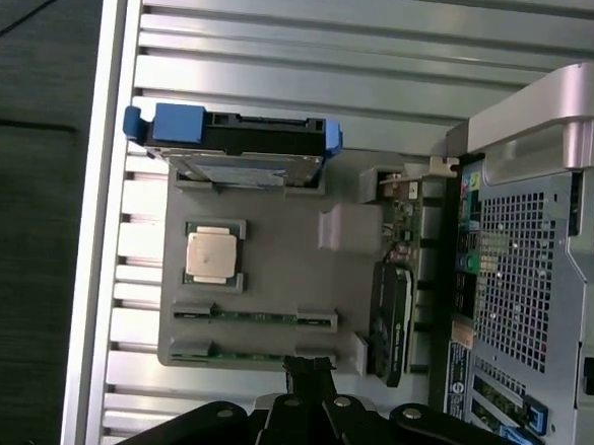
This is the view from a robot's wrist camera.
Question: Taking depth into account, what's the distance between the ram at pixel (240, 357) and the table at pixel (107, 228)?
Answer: ~0.17 m

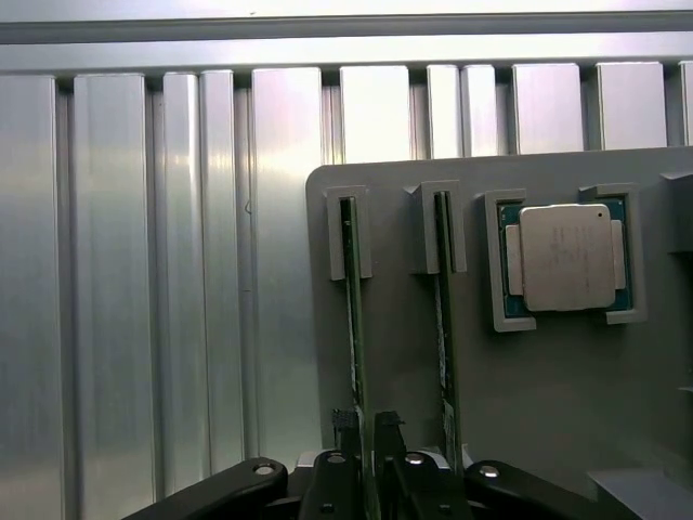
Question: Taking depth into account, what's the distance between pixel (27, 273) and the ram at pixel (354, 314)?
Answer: ~0.15 m

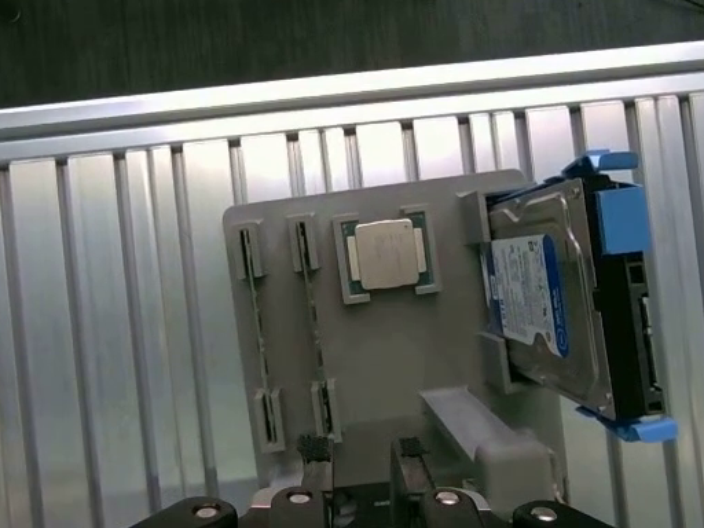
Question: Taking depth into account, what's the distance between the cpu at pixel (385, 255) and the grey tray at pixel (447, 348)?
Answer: ~0.08 m

